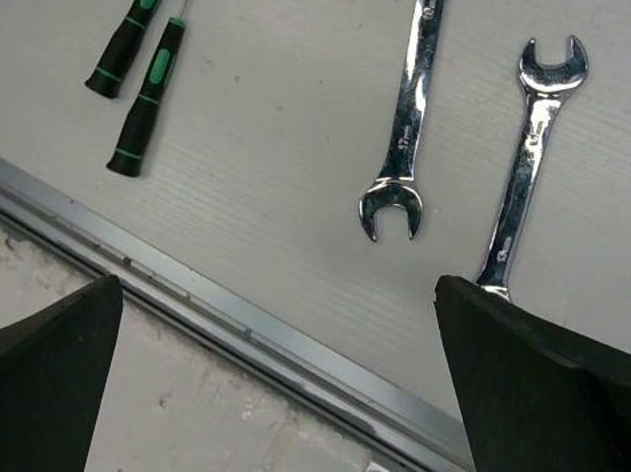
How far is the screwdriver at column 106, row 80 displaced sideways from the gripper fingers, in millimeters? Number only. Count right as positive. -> -102
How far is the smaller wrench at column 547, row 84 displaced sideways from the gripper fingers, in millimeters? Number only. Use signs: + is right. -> +134
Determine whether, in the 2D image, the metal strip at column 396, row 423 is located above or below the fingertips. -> below
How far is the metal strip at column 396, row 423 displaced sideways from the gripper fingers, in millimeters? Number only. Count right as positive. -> +65
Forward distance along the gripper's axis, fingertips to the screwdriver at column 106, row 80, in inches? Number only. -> 7.3
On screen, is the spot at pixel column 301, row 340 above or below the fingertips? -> below
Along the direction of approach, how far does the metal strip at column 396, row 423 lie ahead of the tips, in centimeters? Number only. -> 2.1
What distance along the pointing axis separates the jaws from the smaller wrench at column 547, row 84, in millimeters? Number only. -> 134
